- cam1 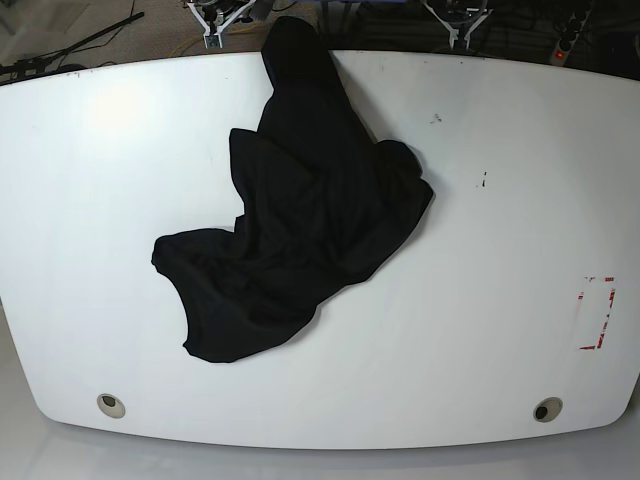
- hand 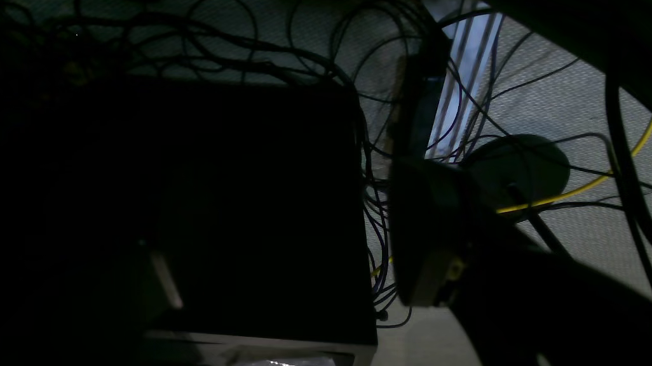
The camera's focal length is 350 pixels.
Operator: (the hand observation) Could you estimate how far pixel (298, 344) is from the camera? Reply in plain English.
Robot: Measured from the camera, pixel (298, 344) is 9.5 inches away.
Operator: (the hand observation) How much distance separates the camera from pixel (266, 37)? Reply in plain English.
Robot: The distance from the camera to pixel (266, 37) is 22.5 inches.
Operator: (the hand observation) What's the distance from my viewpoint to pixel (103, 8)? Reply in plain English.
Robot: Pixel (103, 8) is at a depth of 21.9 inches.
